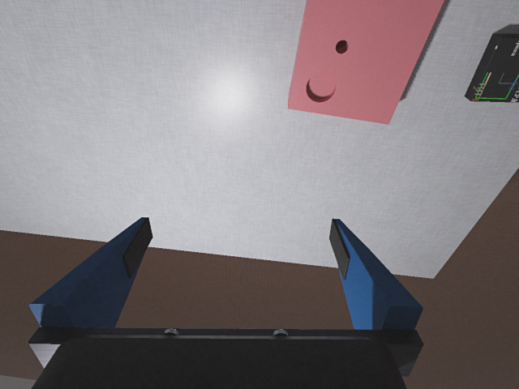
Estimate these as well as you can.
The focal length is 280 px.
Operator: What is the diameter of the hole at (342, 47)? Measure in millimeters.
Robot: 14 millimetres
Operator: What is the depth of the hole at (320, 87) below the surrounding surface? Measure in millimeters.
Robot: 9 millimetres
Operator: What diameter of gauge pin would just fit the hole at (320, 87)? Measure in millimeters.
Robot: 35 millimetres
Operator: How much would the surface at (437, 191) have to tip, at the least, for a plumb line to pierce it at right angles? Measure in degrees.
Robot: 0 deg
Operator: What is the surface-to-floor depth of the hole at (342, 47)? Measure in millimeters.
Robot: 25 millimetres
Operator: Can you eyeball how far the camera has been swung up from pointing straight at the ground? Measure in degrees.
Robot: 40 deg
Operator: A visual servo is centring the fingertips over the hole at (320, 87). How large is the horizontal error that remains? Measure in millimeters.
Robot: 60 millimetres
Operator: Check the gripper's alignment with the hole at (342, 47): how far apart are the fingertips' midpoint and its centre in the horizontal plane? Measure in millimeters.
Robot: 88 millimetres
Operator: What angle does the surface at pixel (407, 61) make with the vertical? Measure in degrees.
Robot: 90 deg
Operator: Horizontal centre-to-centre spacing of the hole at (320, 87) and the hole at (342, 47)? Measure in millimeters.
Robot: 47 millimetres
